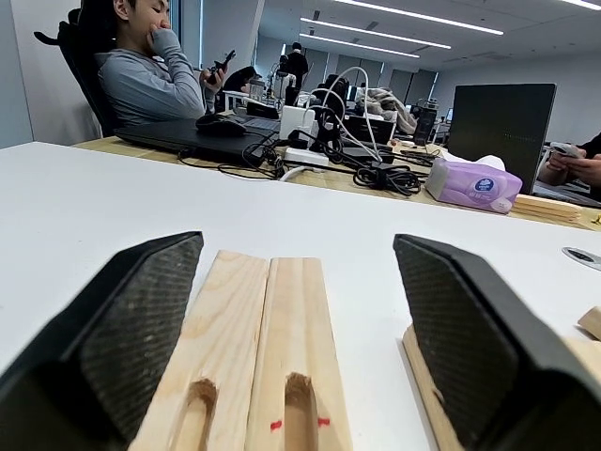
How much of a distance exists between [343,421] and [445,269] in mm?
71

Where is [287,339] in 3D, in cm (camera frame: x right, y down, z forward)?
(-0.5, 5.0, 13.2)

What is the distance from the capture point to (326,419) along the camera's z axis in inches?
3.99

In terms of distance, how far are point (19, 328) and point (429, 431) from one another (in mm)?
195

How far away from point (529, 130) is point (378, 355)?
736mm

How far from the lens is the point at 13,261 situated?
178mm

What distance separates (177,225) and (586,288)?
1.286 feet

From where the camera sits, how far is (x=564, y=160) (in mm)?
985

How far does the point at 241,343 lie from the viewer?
0.416ft

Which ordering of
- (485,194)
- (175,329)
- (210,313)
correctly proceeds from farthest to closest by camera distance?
(485,194) > (210,313) > (175,329)

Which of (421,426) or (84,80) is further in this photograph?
(84,80)

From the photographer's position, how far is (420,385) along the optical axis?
0.459ft

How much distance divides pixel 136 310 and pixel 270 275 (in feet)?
0.386

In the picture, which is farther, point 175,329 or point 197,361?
point 197,361

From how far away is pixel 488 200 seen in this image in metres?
0.494

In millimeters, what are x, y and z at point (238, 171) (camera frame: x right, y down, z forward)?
(-98, -99, 459)

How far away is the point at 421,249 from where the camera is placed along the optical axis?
8.0cm

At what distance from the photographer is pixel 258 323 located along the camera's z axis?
14.0 centimetres

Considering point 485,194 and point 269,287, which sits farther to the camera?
point 485,194

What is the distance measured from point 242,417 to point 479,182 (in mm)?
529

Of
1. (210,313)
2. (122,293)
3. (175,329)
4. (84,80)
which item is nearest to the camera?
(122,293)

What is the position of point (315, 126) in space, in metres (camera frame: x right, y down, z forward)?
(0.037, -0.235, 0.627)

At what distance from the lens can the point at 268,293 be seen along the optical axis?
0.161 metres
